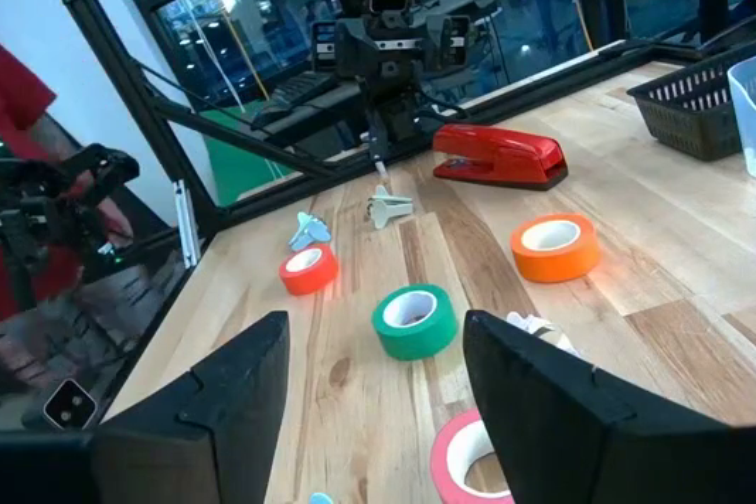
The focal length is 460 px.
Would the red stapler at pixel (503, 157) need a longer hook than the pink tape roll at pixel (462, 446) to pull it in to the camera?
Yes
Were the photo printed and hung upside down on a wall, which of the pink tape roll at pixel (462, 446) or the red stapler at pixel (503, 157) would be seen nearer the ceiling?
The pink tape roll
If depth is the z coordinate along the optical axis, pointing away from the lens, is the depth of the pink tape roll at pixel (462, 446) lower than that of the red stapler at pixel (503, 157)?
Yes
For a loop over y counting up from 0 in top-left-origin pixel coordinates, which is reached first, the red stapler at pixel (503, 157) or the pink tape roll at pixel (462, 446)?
The red stapler
